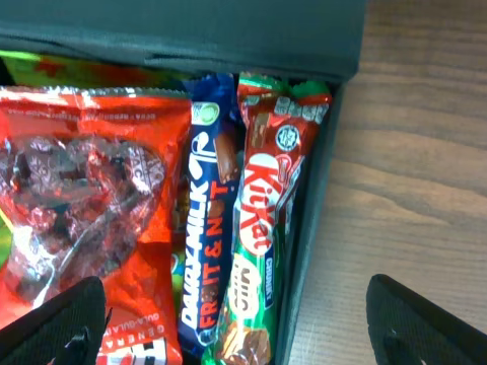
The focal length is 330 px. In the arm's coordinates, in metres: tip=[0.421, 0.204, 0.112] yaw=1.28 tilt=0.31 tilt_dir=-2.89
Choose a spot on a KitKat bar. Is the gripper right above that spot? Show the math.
KitKat bar: pixel (265, 204)
Spot straight below the gripper: (246, 252)
Offset right in the image ≈ 0.007 m
Offset up in the image ≈ 0.020 m
Image right, in the arm's axes = (cos(yaw), sin(yaw)) = (cos(1.28), sin(1.28)) = (0.287, 0.958)
Image up, in the arm's axes = (-sin(yaw), cos(yaw)) = (-0.958, 0.287)
Move = offset right * image right + offset up * image up = 0.007 * (0.287, 0.958) + 0.020 * (-0.958, 0.287) = (-0.017, 0.012) m
New position = tip + move = (0.421, 0.204) + (-0.017, 0.012) = (0.404, 0.216) m
Distance to move = sqrt((-0.017)^2 + 0.012^2) = 0.021 m
Lined up (within 0.02 m)? 0.021 >= 0.02, so no
